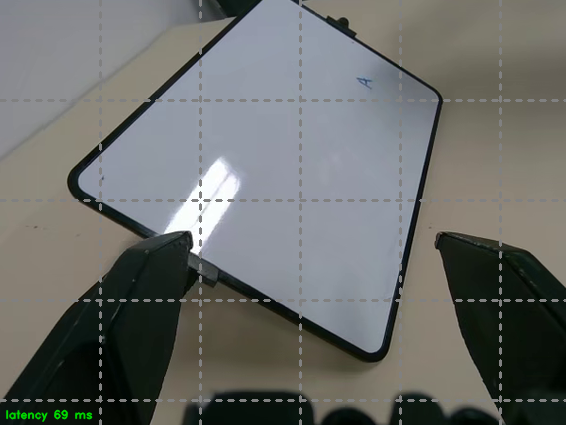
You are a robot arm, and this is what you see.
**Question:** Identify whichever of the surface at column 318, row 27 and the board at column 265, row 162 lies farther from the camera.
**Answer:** The surface at column 318, row 27

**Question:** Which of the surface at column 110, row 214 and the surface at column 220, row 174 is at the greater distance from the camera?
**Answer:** The surface at column 220, row 174

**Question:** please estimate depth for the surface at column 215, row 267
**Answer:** 202 millimeters

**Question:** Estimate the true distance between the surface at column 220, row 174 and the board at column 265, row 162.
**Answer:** 34 millimeters

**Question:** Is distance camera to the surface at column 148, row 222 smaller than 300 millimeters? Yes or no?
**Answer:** Yes

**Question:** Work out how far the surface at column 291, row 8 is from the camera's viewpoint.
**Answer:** 353 millimeters

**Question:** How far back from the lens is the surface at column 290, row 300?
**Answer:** 209 millimeters

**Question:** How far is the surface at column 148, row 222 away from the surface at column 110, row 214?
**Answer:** 20 millimeters

